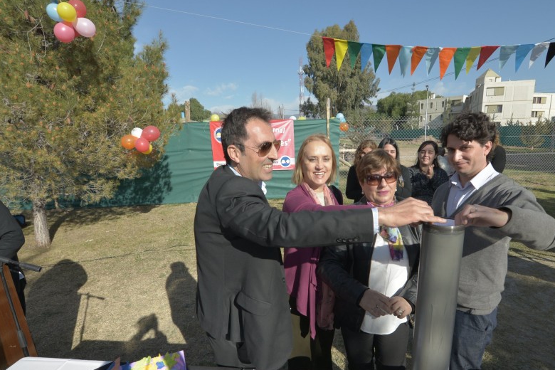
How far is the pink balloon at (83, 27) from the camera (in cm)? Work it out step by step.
Opposite edges: (73, 27), (95, 27)
Real size ~ 33.6 cm
Apparent size = 95 - 73 = 22 px
Focal length ~ 320 px
Distance = focal length * real size / apparent size = 320 * 33.6 / 22 = 488.7 cm
